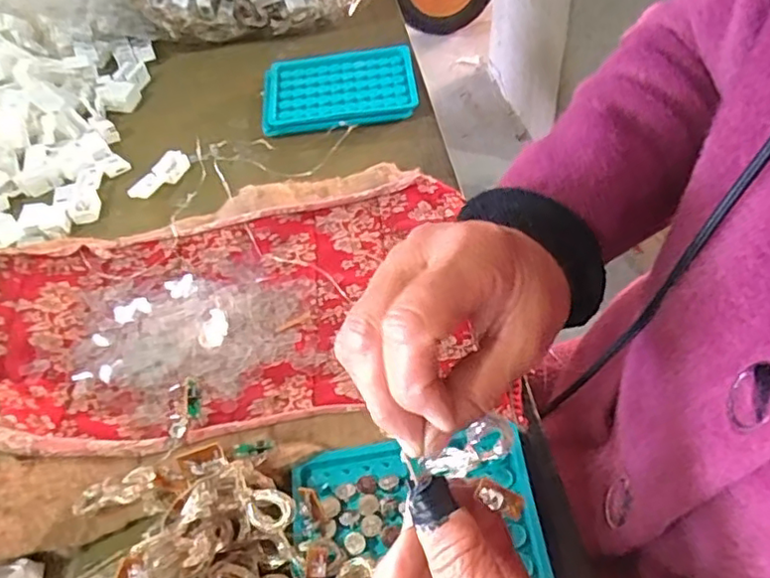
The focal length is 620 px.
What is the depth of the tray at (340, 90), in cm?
56.5
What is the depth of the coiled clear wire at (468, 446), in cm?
28.4
